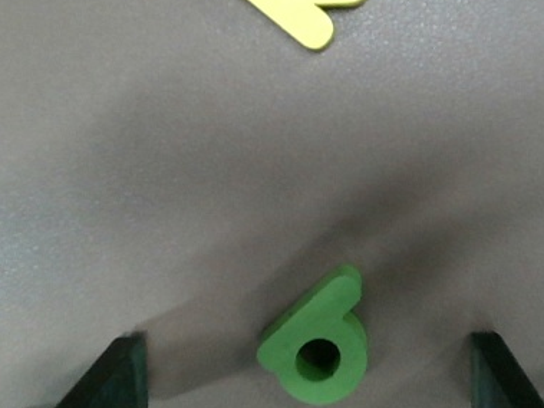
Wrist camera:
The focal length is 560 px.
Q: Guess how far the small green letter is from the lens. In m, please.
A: approximately 0.144 meters
